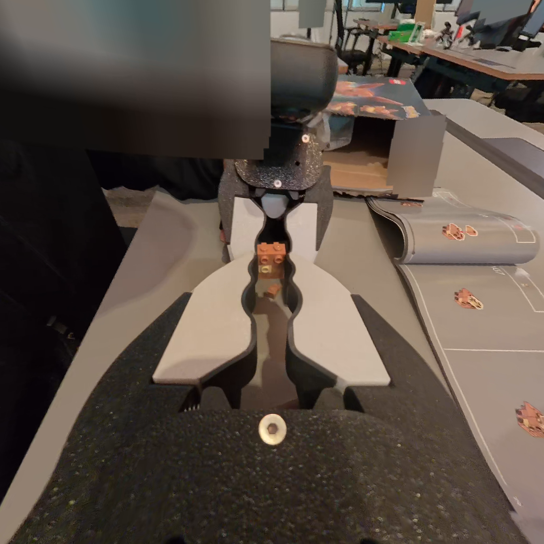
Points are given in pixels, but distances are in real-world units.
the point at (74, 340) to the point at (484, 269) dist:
16 in
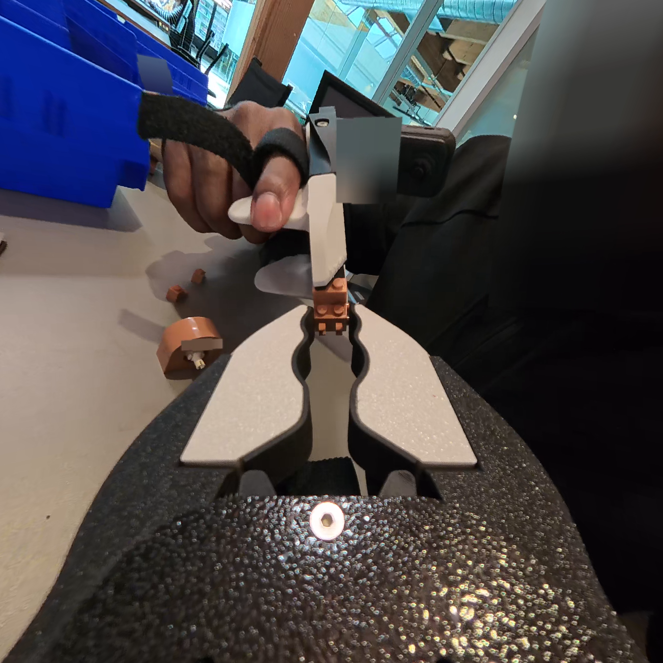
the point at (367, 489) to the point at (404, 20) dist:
216 in
